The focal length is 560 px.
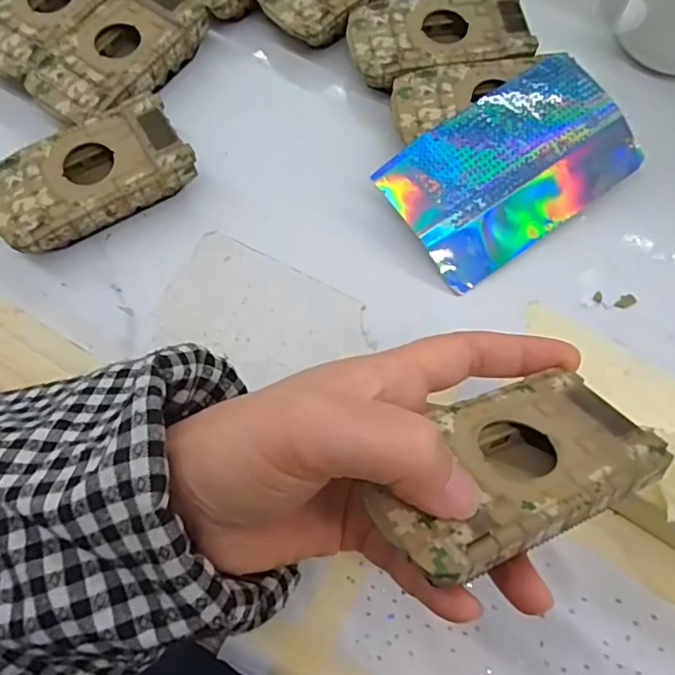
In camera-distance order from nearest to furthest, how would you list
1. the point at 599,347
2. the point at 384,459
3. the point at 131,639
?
the point at 384,459 < the point at 131,639 < the point at 599,347

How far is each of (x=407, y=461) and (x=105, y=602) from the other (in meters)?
0.098

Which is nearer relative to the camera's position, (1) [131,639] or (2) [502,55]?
(1) [131,639]

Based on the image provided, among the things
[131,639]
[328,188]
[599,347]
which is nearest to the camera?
[131,639]

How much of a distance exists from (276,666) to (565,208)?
247mm

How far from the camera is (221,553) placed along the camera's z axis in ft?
0.586

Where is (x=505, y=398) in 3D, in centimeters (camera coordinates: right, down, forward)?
(5.9, 2.1, 19.7)

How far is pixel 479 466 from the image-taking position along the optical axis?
0.171 m

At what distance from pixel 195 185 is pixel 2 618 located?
211 millimetres

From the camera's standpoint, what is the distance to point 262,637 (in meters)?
0.227

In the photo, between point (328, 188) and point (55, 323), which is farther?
point (328, 188)

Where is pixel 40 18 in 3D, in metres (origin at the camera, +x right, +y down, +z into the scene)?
(-0.161, -0.173, 0.306)

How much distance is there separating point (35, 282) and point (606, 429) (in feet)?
0.857

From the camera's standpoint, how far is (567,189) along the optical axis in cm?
28.1

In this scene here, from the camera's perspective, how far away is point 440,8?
310mm

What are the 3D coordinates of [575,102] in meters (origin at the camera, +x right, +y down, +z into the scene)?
(0.120, -0.119, 0.283)

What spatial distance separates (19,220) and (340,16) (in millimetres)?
200

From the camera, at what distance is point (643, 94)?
32.1 centimetres

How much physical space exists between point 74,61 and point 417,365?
246 millimetres

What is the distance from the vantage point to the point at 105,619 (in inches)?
6.34

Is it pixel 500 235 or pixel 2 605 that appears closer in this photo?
pixel 2 605

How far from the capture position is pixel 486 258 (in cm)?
27.5

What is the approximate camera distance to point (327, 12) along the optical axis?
30.9 cm
